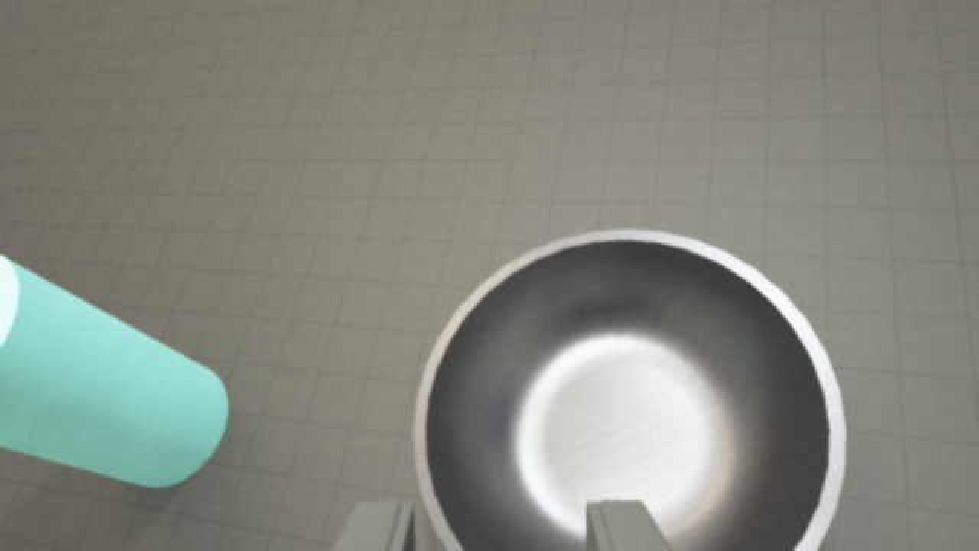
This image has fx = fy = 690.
What is the depth gap between the gripper fingertips and the bowl seen at column 629, row 403, along the approach direction only?
Answer:
0.051 meters
Distance the end effector must still advance to draw even with the cylinder seen at column 100, row 389?
Answer:
0.040 meters
Sideways, where's the cylinder seen at column 100, row 389 compared to the fingertips?
Answer:
0.100 meters left
In the wrist cam, what up/down offset separates the end effector's pointing axis from the bowl seen at column 629, row 403?
Answer:
0.008 meters up
